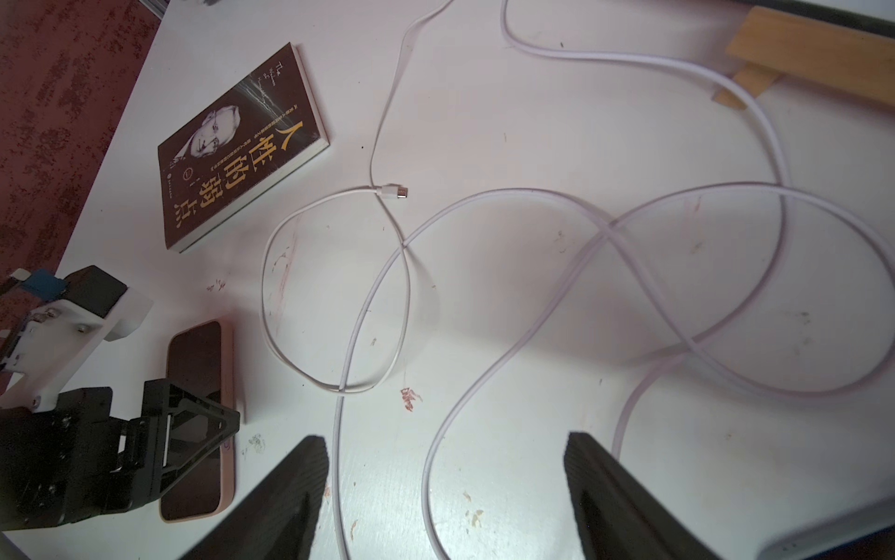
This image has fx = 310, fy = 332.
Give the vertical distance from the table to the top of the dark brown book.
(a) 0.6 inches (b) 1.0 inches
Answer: (a) 0.6 inches
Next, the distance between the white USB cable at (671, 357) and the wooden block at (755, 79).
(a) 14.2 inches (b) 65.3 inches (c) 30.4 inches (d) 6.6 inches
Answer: (d) 6.6 inches
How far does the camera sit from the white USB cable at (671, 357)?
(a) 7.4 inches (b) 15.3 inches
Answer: (a) 7.4 inches
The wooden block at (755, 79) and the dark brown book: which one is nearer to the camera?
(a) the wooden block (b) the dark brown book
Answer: (a) the wooden block
